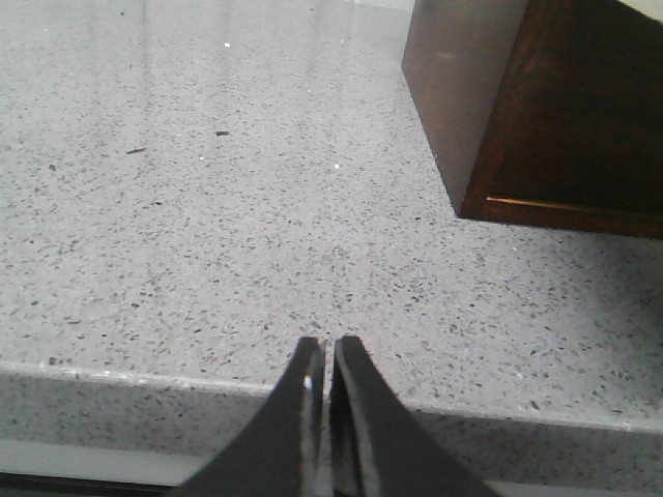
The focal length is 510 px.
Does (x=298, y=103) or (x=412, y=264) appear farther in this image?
(x=298, y=103)

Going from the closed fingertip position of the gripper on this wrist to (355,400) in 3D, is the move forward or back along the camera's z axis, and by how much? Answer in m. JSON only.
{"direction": "back", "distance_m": 0.032}

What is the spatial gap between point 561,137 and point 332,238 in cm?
11.6

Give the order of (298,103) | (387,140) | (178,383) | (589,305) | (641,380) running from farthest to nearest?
(298,103) > (387,140) > (589,305) > (641,380) > (178,383)

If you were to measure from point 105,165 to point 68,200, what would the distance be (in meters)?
0.03

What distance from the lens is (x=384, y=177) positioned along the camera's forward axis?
287 mm

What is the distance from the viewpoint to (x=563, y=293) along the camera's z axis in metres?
0.22

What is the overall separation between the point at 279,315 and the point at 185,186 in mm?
97

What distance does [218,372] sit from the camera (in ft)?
0.54

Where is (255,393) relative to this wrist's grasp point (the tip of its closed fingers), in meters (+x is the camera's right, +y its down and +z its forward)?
(-0.024, 0.020, 0.046)

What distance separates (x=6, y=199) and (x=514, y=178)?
232 mm

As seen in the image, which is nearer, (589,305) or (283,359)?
(283,359)

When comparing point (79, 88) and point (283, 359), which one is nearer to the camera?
point (283, 359)

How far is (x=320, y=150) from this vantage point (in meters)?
0.30

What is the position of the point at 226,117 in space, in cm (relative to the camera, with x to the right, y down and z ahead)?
(-6.7, -7.0, 32.7)

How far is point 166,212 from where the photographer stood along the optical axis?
23.3 centimetres

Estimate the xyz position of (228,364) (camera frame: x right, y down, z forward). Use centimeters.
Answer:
(-3.4, 4.5, 16.8)

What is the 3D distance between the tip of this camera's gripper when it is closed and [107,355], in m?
0.09

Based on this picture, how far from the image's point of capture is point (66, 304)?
18.0cm

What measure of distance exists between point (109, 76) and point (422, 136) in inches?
8.69

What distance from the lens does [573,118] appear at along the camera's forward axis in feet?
0.76

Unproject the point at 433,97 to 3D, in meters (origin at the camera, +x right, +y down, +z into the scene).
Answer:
(0.067, -0.086, 0.339)

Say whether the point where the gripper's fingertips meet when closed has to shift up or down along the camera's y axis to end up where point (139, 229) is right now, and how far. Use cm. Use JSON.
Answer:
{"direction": "up", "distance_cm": 3.2}

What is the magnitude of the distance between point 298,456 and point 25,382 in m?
0.13

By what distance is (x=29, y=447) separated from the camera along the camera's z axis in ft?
0.57

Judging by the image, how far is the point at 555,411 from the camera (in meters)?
0.17

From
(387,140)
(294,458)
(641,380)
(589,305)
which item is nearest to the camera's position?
(294,458)
